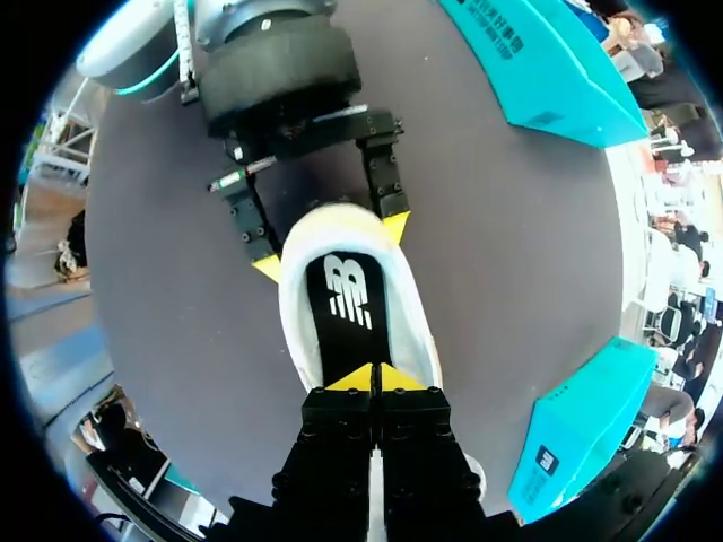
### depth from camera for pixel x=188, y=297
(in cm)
about 19.1 cm

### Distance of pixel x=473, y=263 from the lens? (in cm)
about 23.6 cm

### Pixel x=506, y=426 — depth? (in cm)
about 27.9 cm

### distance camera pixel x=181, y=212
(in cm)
about 18.0 cm

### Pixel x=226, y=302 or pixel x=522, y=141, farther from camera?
pixel x=522, y=141

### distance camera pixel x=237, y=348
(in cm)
about 20.6 cm

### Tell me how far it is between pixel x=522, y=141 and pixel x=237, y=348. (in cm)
about 41.9 cm

